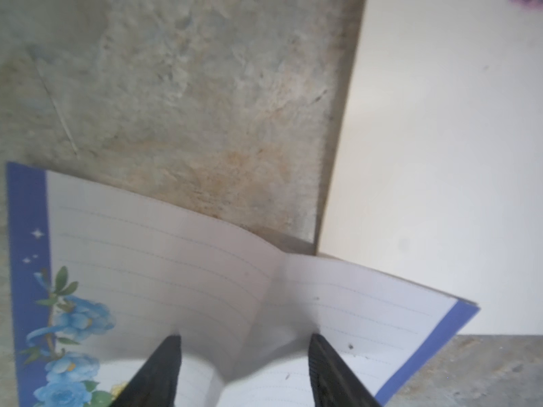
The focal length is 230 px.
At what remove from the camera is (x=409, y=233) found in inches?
3.35

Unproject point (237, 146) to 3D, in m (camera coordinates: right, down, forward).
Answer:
(-0.010, -0.016, 0.067)

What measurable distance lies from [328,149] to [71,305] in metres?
0.104

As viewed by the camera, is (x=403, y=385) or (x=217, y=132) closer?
(x=217, y=132)

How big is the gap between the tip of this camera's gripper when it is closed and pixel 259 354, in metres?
0.010

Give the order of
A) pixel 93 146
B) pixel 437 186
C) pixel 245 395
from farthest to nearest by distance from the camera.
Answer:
pixel 245 395 → pixel 437 186 → pixel 93 146

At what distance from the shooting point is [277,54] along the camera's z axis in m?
0.061

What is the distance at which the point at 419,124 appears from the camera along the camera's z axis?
73 mm

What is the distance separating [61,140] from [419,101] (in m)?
0.101

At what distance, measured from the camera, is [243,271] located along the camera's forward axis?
81mm

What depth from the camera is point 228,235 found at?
0.247 ft

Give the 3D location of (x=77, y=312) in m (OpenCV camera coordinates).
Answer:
(-0.074, 0.039, 0.075)

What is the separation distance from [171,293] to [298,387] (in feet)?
0.240

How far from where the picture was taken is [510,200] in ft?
0.282

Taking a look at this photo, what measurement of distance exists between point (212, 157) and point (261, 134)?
0.052 ft

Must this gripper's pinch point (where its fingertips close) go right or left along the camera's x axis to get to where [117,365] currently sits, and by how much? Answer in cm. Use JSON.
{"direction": "left", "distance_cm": 5.2}

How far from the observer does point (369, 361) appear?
0.337 feet

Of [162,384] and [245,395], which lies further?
[245,395]

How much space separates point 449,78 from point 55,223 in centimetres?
12.2

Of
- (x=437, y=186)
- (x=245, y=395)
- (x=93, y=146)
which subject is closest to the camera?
(x=93, y=146)

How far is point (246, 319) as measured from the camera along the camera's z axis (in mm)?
88

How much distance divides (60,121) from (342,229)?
91mm

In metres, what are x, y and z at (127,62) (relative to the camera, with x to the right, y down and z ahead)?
(-0.037, -0.034, 0.056)

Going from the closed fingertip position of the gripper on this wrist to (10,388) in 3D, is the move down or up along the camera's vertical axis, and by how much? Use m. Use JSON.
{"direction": "down", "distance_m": 0.022}

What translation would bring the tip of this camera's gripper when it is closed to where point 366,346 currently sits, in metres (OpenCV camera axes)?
(0.053, 0.001, 0.010)

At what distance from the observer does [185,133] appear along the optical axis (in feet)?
0.208
